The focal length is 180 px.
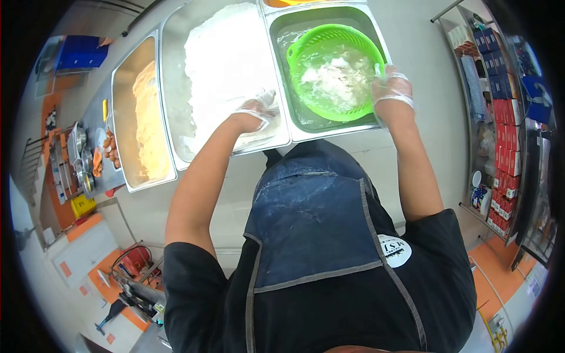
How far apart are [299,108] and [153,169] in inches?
23.73

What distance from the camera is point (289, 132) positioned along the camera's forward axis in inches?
14.50

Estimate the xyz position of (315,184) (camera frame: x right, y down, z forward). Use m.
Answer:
(0.056, 0.009, 0.354)

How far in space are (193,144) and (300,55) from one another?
39.5cm

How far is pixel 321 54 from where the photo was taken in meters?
0.345

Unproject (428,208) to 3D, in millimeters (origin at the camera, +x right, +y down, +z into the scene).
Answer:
(284, 58, 277)

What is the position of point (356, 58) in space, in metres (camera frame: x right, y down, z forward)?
(0.168, -0.289, 0.337)

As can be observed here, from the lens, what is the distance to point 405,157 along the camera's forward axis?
0.276m

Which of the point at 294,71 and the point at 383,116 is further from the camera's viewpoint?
the point at 294,71

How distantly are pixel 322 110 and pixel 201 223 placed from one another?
0.353m

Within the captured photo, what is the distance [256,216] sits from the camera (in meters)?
0.384

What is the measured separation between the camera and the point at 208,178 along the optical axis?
0.948 feet

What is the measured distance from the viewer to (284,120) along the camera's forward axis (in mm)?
360

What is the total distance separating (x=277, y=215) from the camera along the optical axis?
34.1 centimetres

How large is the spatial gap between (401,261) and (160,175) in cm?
73.4

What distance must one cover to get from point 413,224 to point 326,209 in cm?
19.7

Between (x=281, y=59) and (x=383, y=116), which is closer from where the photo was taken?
(x=383, y=116)

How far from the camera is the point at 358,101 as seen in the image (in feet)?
1.230

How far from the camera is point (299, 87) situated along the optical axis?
390mm

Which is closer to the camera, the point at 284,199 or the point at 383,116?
the point at 383,116

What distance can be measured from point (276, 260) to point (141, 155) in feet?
2.292
